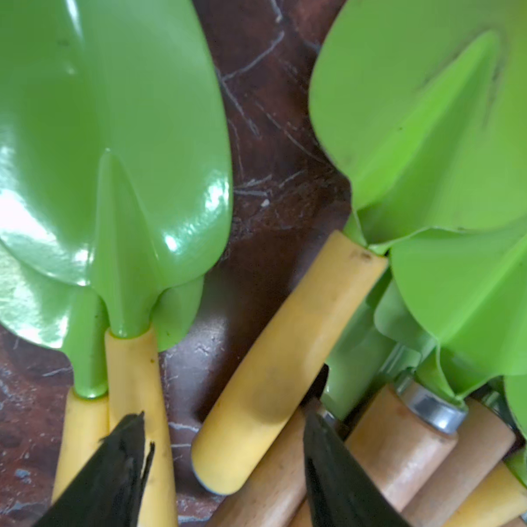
how much do we shift the wrist sideways to center the fingers on the green shovel at (81, 92) -> Left: 0.037 m
Seen from my wrist camera, is the green shovel at (81, 92) above or below my line, and how far? -> Up: 0.090 m
After going 0.049 m forward, am I still short of the green shovel at (81, 92)? -> No
